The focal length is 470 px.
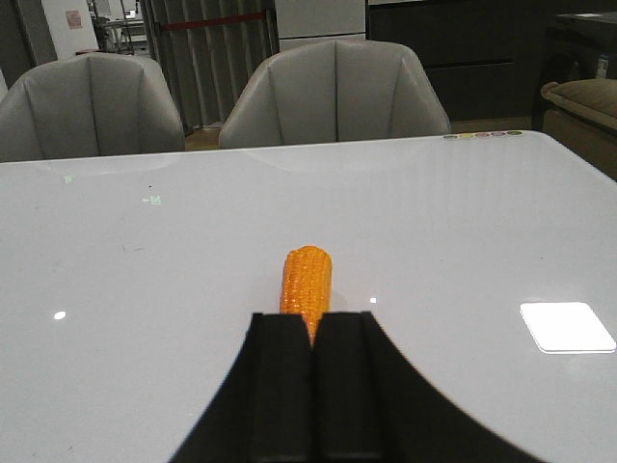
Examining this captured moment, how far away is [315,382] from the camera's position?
0.097 meters

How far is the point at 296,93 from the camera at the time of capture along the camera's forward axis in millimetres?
1053

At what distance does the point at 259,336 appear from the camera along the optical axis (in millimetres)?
109

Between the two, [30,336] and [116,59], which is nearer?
[30,336]

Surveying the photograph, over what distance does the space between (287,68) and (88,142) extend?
22.54 inches

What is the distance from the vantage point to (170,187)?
2.402ft

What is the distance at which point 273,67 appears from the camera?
1047 millimetres

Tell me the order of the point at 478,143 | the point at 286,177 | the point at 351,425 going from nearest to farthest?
1. the point at 351,425
2. the point at 286,177
3. the point at 478,143

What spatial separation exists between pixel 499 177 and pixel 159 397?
0.541 metres

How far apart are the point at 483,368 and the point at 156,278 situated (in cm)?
32.6

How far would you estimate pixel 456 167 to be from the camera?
724mm

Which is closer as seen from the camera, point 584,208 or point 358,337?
point 358,337

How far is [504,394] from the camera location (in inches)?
13.03

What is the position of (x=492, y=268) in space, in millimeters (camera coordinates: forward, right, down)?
(472, 185, 48)

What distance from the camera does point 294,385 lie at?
9.4 cm

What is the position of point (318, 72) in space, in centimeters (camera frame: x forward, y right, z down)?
(105.4, 2.9, -32.7)

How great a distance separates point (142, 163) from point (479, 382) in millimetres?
687

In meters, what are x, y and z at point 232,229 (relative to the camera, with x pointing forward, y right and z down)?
(0.592, -0.091, 0.011)

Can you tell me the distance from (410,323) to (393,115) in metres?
0.680

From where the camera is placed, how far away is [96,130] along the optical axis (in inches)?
48.83

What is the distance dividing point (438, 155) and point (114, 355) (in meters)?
0.577

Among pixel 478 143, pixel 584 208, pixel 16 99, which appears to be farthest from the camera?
pixel 16 99

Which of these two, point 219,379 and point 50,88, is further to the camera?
point 50,88
